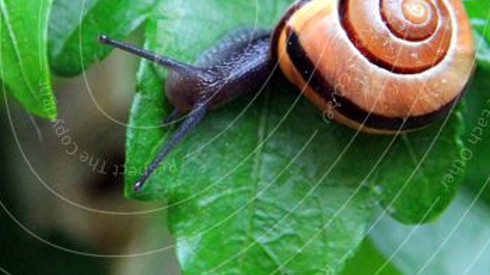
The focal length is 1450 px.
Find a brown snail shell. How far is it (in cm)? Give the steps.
Pixel: (378, 48)
Opposite edges: (272, 48), (473, 49)
Apparent span = √((473 − 272)² + (49 − 48)²) = 201 px
Real span ≈ 2.2 cm
Depth = focal length × real span / apparent span = 1450 × 2.2 / 201 = 15.9 cm
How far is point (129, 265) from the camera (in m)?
0.183
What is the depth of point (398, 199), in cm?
15.1
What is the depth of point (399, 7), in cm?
15.7
